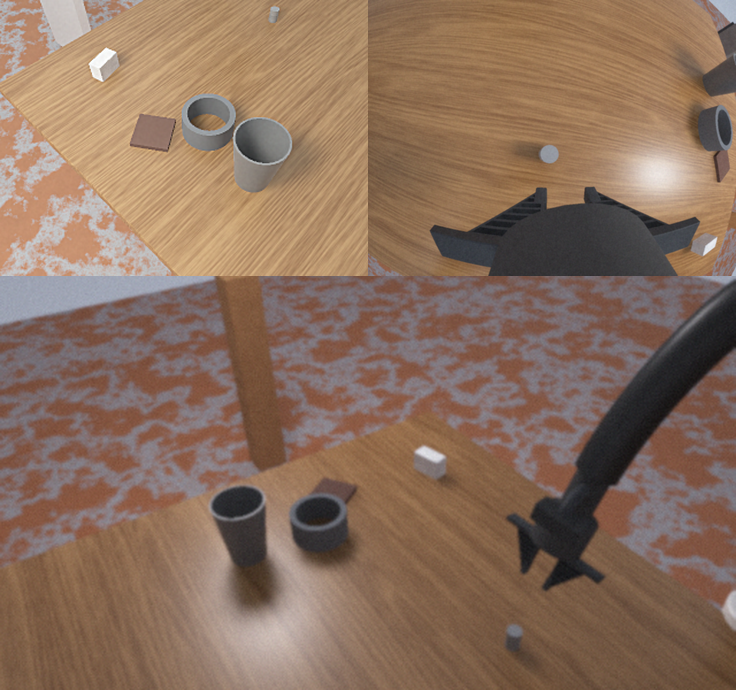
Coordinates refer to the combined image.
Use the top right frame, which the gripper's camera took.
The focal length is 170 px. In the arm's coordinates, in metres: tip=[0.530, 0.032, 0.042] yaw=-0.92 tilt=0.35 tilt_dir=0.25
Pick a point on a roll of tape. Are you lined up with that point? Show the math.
Roll of tape: pixel (712, 130)
Going straight down, the gripper lands at: (547, 176)
Error right in the picture: about 0.316 m
Error up in the picture: about 0.066 m
Picture right, in the arm's axes = (cos(yaw), sin(yaw)) = (cos(-0.92), sin(-0.92)) = (0.606, -0.796)
Picture up, in the arm's axes = (-sin(yaw), cos(yaw)) = (0.796, 0.606)
Move = error right * picture right + error up * picture up = 0.316 * (0.606, -0.796) + 0.066 * (0.796, 0.606) = (0.244, -0.212) m
New position = tip + move = (0.530, 0.032) + (0.244, -0.212) = (0.774, -0.180) m
Length of the move = sqrt(0.244^2 + (-0.212)^2) = 0.323 m
Lined up (within 0.02 m)? 0.323 >= 0.02, so no
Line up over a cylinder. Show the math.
Cylinder: pixel (548, 154)
Going straight down, the gripper lands at: (547, 176)
Error right in the picture: about -0.003 m
Error up in the picture: about 0.029 m
Picture right, in the arm's axes = (cos(yaw), sin(yaw)) = (cos(-0.92), sin(-0.92)) = (0.606, -0.796)
Picture up, in the arm's axes = (-sin(yaw), cos(yaw)) = (0.796, 0.606)
Move = error right * picture right + error up * picture up = -0.003 * (0.606, -0.796) + 0.029 * (0.796, 0.606) = (0.021, 0.020) m
New position = tip + move = (0.530, 0.032) + (0.021, 0.020) = (0.551, 0.052) m
Length of the move = sqrt(0.021^2 + 0.020^2) = 0.029 m
Lined up already (within 0.02 m)? 0.029 >= 0.02, so no
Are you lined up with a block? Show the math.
Block: pixel (704, 243)
Going straight down, the gripper lands at: (547, 176)
Error right in the picture: about 0.328 m
Error up in the picture: about -0.175 m
Picture right, in the arm's axes = (cos(yaw), sin(yaw)) = (cos(-0.92), sin(-0.92)) = (0.606, -0.796)
Picture up, in the arm's axes = (-sin(yaw), cos(yaw)) = (0.796, 0.606)
Move = error right * picture right + error up * picture up = 0.328 * (0.606, -0.796) + (-0.175) * (0.796, 0.606) = (0.059, -0.367) m
New position = tip + move = (0.530, 0.032) + (0.059, -0.367) = (0.589, -0.335) m
Length of the move = sqrt(0.059^2 + (-0.367)^2) = 0.372 m
Lined up (within 0.02 m)? 0.372 >= 0.02, so no
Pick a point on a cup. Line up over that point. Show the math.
Cup: pixel (721, 78)
Going straight down, the gripper lands at: (547, 176)
Error right in the picture: about 0.370 m
Error up in the picture: about 0.181 m
Picture right, in the arm's axes = (cos(yaw), sin(yaw)) = (cos(-0.92), sin(-0.92)) = (0.606, -0.796)
Picture up, in the arm's axes = (-sin(yaw), cos(yaw)) = (0.796, 0.606)
Move = error right * picture right + error up * picture up = 0.370 * (0.606, -0.796) + 0.181 * (0.796, 0.606) = (0.368, -0.185) m
New position = tip + move = (0.530, 0.032) + (0.368, -0.185) = (0.898, -0.153) m
Length of the move = sqrt(0.368^2 + (-0.185)^2) = 0.412 m
Lined up already (within 0.02 m)? 0.412 >= 0.02, so no
